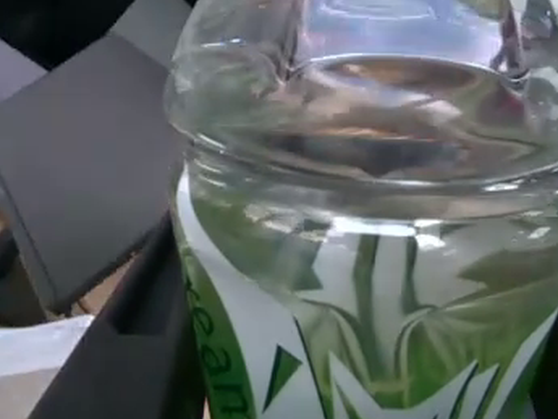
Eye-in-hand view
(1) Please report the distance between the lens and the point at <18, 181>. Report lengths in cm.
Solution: Approx. 69.1 centimeters
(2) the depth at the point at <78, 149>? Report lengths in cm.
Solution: Approx. 68.5 centimeters
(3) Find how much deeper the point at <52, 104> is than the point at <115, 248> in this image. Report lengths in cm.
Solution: Approx. 24.2 centimeters
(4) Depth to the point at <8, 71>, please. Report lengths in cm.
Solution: Approx. 116.1 centimeters
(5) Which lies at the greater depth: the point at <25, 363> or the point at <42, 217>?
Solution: The point at <42, 217>
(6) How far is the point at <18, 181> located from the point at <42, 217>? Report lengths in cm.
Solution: Approx. 10.0 centimeters
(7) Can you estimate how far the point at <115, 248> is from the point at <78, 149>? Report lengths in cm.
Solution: Approx. 19.2 centimeters
